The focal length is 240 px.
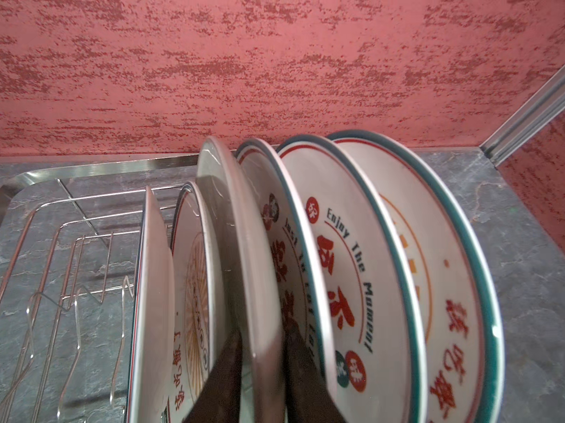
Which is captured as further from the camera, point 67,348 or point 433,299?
point 67,348

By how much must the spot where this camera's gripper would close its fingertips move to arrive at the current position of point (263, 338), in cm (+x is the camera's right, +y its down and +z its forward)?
(0.4, -1.1, -2.0)

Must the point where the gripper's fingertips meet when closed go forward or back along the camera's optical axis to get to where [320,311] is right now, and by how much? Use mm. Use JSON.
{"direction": "back", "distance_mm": 18}

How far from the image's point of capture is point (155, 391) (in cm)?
9.5

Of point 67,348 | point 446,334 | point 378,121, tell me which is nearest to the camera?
point 446,334

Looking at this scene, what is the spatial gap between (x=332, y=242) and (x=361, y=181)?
0.059 metres

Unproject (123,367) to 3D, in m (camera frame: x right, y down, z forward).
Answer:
(-0.157, 0.144, 0.223)

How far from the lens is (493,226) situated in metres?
0.382

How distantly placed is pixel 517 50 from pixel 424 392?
46.9cm

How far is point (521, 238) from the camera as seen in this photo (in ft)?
1.238

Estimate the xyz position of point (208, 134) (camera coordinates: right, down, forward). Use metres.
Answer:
(-0.121, -0.118, 0.373)

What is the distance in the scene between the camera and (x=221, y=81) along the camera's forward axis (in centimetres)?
30.7

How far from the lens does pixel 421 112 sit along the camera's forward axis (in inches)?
16.36

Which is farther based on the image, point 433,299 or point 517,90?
point 517,90

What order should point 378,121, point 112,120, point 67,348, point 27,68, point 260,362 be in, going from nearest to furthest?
point 260,362
point 67,348
point 27,68
point 112,120
point 378,121

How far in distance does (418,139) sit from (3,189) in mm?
580

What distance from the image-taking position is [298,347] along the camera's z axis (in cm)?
8.2

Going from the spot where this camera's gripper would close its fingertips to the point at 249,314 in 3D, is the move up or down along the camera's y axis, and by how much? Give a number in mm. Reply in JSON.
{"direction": "up", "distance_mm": 17}

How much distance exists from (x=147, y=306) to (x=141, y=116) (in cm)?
32.6

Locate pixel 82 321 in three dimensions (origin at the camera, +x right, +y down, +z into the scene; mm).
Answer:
(-213, 110, 235)

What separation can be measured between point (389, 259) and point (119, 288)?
28.6cm

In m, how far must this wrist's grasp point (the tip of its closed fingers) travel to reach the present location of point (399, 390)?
0.056

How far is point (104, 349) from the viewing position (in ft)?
0.743

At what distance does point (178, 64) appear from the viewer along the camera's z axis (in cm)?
28.0

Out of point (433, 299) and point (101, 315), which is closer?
point (433, 299)

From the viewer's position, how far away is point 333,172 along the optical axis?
13.3 cm

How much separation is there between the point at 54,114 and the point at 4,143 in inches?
4.64
